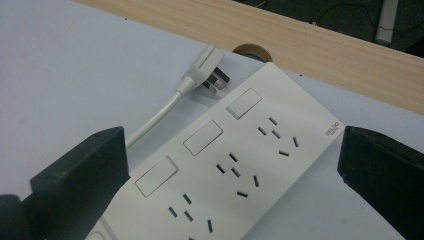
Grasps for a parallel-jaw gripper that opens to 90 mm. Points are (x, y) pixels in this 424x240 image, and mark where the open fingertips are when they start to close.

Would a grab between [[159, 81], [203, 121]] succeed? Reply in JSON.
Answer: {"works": true}

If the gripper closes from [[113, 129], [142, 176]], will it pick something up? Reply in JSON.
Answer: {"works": false, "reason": "off_balance"}

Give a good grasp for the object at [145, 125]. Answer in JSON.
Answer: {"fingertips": [[166, 91], [192, 116]]}

